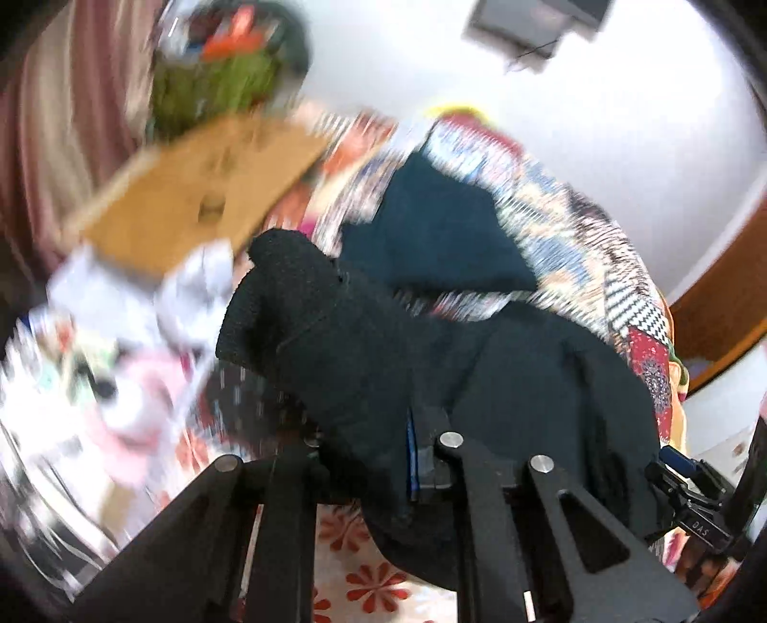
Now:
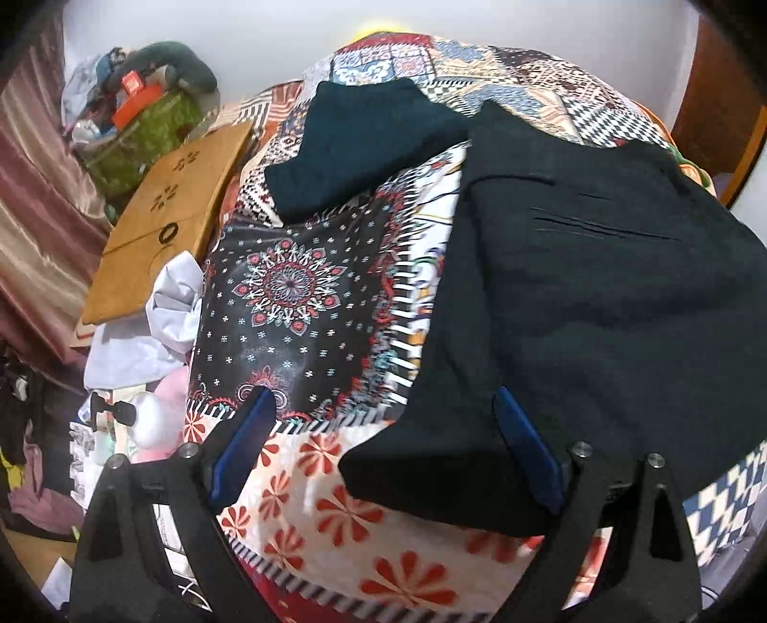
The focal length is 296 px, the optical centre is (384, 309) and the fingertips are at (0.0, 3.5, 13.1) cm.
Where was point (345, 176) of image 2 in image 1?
[414, 266]
